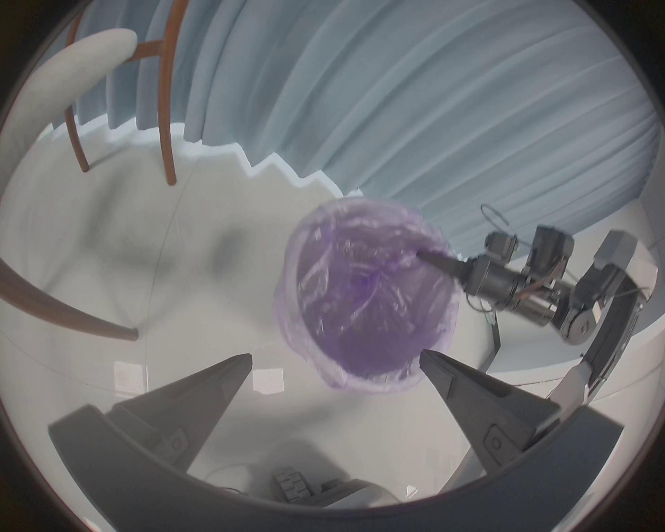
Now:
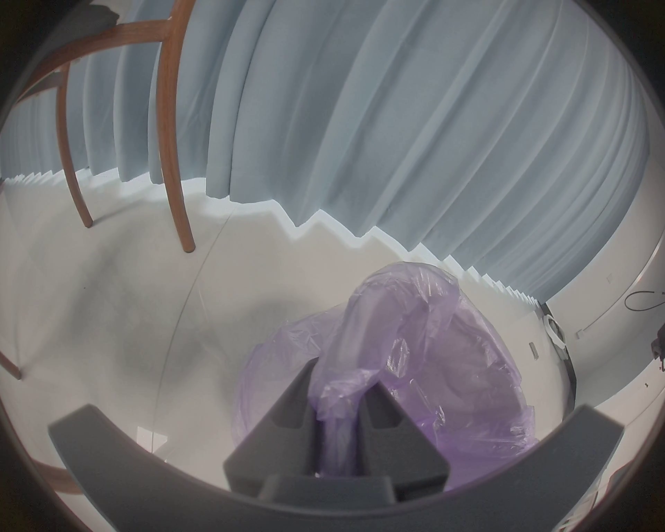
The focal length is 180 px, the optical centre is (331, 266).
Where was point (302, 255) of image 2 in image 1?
[254, 189]
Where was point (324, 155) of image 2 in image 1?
[274, 117]
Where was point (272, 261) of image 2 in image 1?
[231, 192]
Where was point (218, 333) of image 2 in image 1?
[193, 238]
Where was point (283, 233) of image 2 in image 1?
[242, 171]
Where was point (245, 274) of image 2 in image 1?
[212, 200]
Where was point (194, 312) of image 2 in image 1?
[178, 225]
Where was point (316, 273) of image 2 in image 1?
[262, 203]
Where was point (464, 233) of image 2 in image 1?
[395, 188]
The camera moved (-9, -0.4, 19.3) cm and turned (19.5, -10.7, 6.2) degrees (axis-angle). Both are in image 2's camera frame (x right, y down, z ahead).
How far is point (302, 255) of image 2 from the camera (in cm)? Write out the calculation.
Match in image 1: (254, 189)
Lens distortion: too large to triangulate
Depth ≈ 44.1 cm
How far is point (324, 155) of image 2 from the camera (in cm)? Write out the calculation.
Match in image 1: (274, 117)
Lens distortion: too large to triangulate
Depth ≈ 34.2 cm
